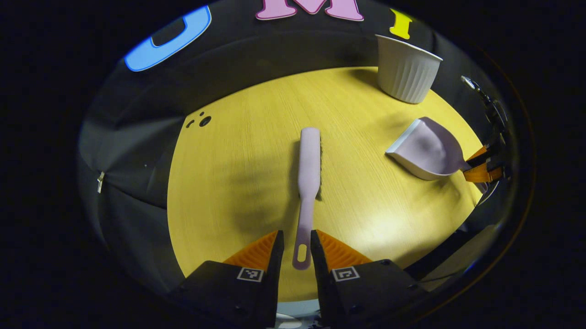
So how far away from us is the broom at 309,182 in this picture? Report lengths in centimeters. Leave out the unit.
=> 19.3
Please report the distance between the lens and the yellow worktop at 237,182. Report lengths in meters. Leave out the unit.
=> 0.298
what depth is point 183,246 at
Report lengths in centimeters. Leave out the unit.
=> 24.1
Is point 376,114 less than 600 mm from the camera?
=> Yes.
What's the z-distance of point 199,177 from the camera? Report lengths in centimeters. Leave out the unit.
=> 32.3
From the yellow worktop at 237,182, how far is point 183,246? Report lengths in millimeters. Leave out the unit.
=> 257
